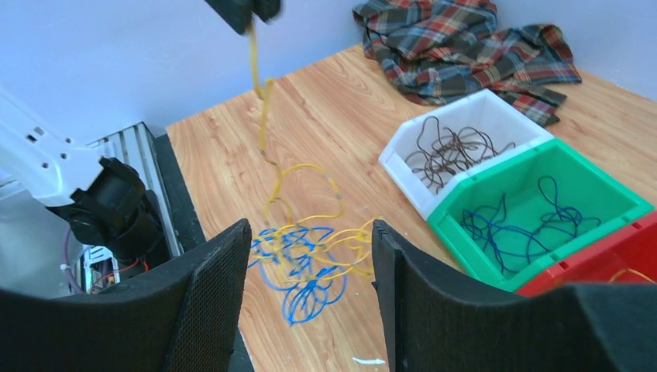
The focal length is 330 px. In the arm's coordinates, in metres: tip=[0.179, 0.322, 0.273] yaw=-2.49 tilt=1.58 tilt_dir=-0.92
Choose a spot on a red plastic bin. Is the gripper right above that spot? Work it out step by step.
Red plastic bin: pixel (631, 242)
Spot straight below the gripper: (351, 367)
Gap right in the image ≈ 0.293 m
Gap up in the image ≈ 0.094 m
Image right, in the arm's axes = (cos(yaw), sin(yaw)) = (cos(-2.49), sin(-2.49)) = (-0.795, -0.606)
Image up, in the arm's axes = (-sin(yaw), cos(yaw)) = (0.606, -0.795)
Move = gap right × image right + gap up × image up = 0.293 × (-0.795, -0.606) + 0.094 × (0.606, -0.795) = (-0.176, -0.252) m
New position = tip + move = (0.179, 0.322) + (-0.176, -0.252) = (0.003, 0.070) m
Length of the move = √((-0.176)² + (-0.252)²) = 0.307 m
Lined up (within 0.02 m)? 0.307 ≥ 0.02, so no
